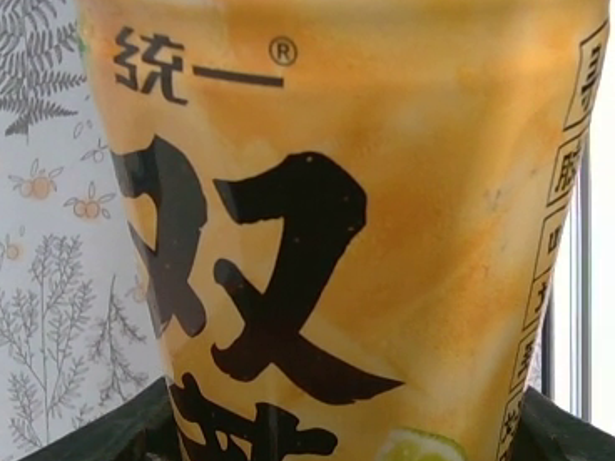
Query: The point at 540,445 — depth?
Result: 89 mm
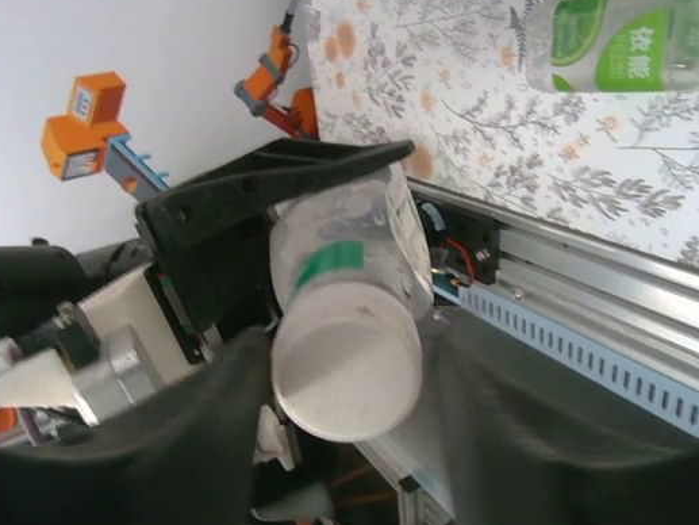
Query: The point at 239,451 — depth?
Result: 103 mm
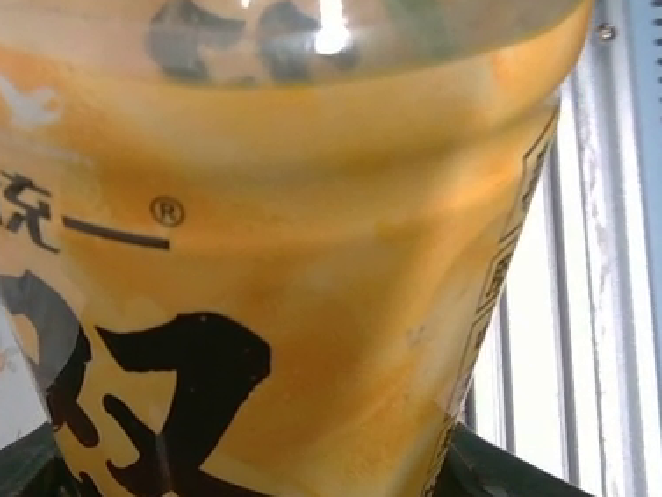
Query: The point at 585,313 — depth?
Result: 361 mm
